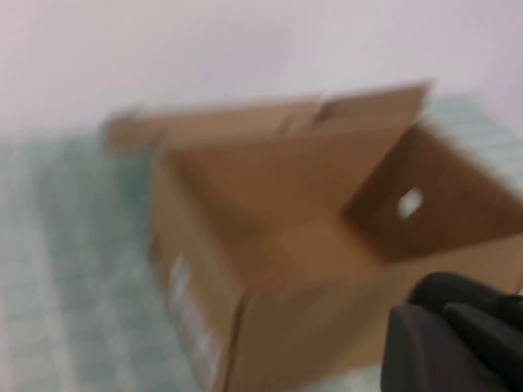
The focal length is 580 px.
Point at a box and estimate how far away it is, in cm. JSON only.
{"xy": [292, 311], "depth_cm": 42.9}
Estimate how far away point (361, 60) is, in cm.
90.5
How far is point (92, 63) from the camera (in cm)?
76.5
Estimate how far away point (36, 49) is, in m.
0.729
